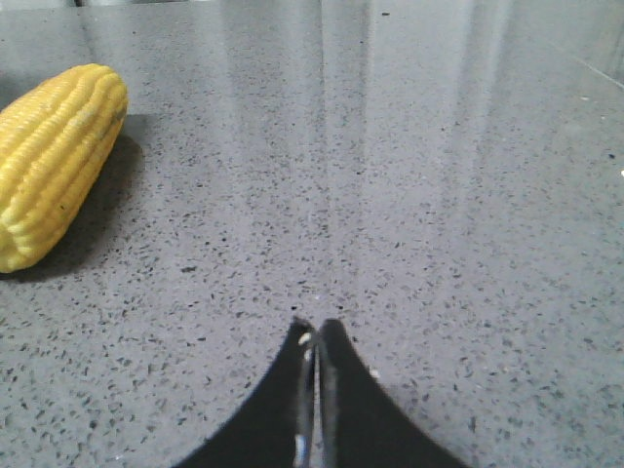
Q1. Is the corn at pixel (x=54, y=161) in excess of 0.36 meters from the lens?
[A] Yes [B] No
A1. [B]

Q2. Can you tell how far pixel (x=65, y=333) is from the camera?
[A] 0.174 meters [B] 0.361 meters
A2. [A]

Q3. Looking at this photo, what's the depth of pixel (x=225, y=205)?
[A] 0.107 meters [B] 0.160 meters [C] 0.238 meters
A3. [C]

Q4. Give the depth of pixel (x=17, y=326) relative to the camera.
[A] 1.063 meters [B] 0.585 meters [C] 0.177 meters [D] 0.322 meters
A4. [C]

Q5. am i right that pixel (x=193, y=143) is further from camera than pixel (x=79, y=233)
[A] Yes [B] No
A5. [A]

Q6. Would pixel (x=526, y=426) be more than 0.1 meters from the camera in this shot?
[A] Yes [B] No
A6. [A]

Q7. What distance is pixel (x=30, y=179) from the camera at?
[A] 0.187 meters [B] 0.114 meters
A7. [A]

